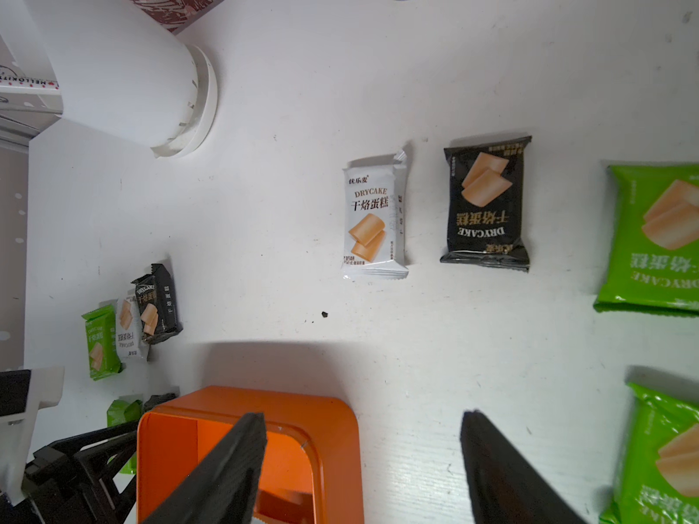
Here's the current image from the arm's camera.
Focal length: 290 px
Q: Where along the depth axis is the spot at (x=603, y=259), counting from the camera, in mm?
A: About 166 mm from the camera.
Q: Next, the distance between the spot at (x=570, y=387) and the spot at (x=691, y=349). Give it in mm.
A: 60 mm or so.
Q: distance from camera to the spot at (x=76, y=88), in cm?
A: About 23.1 cm.
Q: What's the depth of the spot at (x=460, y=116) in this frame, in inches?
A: Somewhere near 8.1 in.
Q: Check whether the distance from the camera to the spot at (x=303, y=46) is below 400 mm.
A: Yes
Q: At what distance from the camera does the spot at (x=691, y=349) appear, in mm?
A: 148 mm, roughly.
